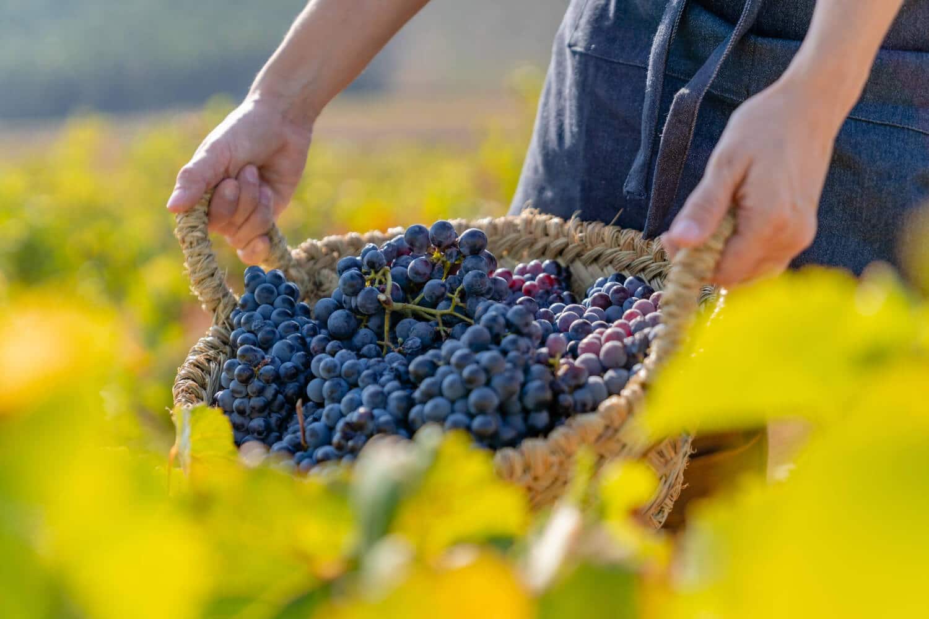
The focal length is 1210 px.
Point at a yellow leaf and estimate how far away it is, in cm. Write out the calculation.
Position in the image: (785, 353)
Opposite edges: (637, 418), (908, 301)
Size in pixels = √((908 - 637)² + (418 - 301)²) = 295 px
True size ≈ 11.6 cm
Distance = focal length × true size / size in pixels = 1210 × 11.6 / 295 = 47.6 cm
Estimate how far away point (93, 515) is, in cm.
45.7
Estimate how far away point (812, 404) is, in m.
0.469
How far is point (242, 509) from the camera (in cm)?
51.4
